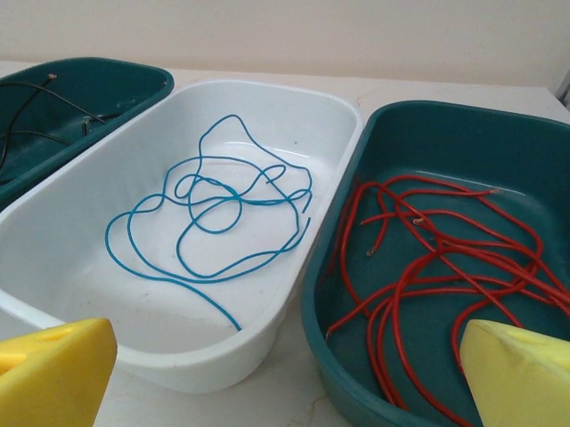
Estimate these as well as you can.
(1) How far left or right of the fingertips is the white tray at pixel (x=60, y=277), in centimetres? Return JSON. Count right as positive.
Solution: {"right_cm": -14.3}
(2) The dark teal plastic tub at pixel (x=474, y=147) sits on which side of the fingers, left or right? Return JSON.
Solution: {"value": "right"}
(3) How far is it, along the gripper's heading, from the fingertips to the white tray at pixel (x=60, y=277), in centimetres? Return JSON.
Solution: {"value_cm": 10.7}
(4) how far is the dark teal plastic tub at pixel (x=474, y=147) in front of gripper along the direction its pointing
In centimetres, please. Return JSON.
Solution: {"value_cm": 20.8}
